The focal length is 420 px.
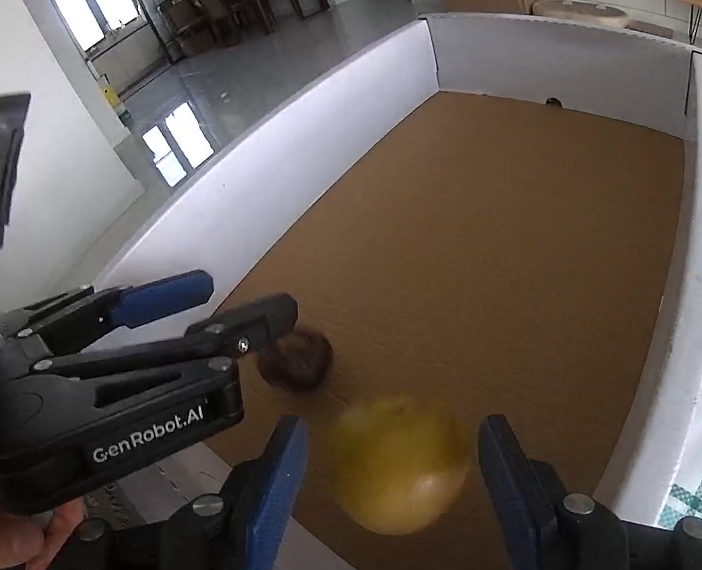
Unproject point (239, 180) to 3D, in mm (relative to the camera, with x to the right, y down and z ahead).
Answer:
(-84, -79, 298)

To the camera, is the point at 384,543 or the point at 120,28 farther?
the point at 120,28

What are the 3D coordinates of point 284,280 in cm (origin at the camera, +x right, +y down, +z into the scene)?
(-5.0, -0.4, 31.3)

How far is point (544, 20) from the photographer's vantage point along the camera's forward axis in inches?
11.97

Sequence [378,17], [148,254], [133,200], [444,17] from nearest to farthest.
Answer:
[148,254] → [444,17] → [133,200] → [378,17]

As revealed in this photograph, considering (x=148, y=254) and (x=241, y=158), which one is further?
(x=241, y=158)

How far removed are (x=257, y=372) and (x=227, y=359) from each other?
0.508ft

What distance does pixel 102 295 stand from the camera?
0.17 m

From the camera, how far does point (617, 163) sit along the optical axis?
28.7cm

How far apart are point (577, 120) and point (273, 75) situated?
2.65 meters

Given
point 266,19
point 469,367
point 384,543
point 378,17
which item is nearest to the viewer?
point 384,543

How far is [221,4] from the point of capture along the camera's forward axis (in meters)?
3.37

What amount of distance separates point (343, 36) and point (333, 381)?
3129 mm

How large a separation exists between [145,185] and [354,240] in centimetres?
216.8

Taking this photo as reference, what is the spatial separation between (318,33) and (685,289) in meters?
3.52

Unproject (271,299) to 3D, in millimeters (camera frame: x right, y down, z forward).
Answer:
(-32, 5, 163)

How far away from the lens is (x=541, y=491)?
0.07 m

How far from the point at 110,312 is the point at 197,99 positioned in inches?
125.23

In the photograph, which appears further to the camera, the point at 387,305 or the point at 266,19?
the point at 266,19

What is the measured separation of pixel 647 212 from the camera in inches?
9.75

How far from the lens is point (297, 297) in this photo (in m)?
0.30

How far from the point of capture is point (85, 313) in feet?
0.51

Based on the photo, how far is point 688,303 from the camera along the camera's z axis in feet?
0.35
